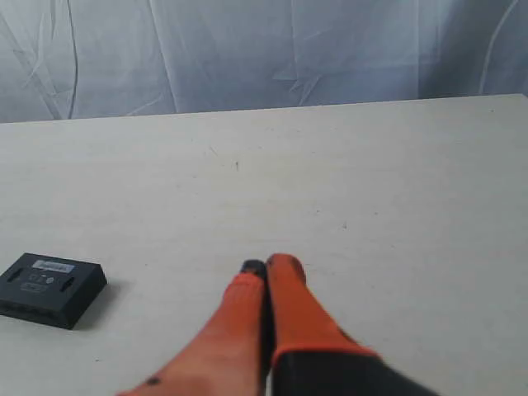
the black network box at pixel x=46, y=290 fingertip range = 280 millimetres.
